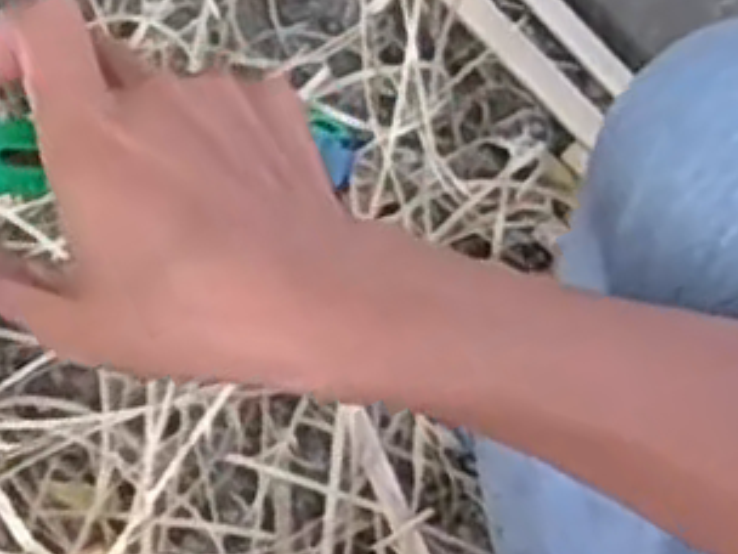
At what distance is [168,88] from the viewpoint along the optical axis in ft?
1.468

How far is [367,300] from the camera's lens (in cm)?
43.8

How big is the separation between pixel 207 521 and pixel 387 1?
324mm

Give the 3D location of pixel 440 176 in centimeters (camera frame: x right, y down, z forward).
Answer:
(4.4, -6.2, 89.8)

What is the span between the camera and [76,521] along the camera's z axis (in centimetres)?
86.7

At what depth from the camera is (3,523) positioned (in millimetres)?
867

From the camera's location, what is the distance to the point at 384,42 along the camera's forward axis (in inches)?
35.71

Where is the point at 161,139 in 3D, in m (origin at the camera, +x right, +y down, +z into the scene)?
(-0.061, -0.041, 0.436)

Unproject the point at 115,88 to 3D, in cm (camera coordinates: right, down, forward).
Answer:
(-7.6, -5.7, 44.7)

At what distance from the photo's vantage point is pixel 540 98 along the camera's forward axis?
0.899 meters

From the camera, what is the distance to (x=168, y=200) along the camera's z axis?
1.427 feet

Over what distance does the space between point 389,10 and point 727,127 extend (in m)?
0.461

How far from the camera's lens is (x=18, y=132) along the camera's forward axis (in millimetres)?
453

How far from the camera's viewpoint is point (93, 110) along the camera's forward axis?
43.6 cm
